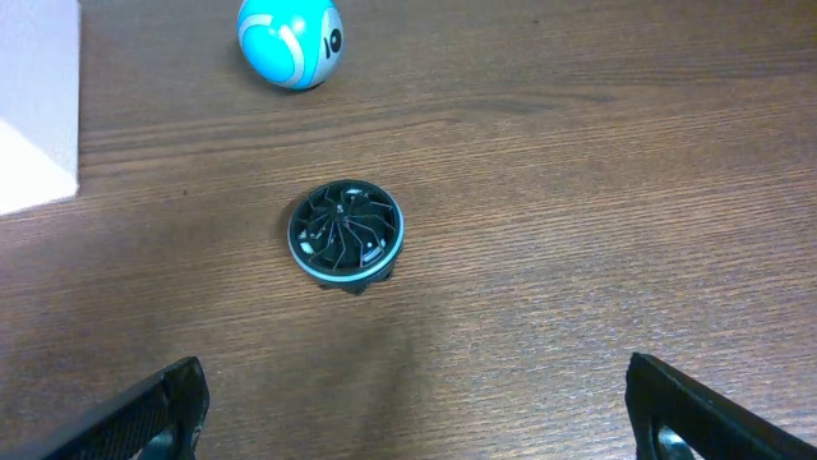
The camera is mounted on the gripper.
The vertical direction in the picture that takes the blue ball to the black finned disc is down.
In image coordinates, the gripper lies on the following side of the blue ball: right.
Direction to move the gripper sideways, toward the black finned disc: left.
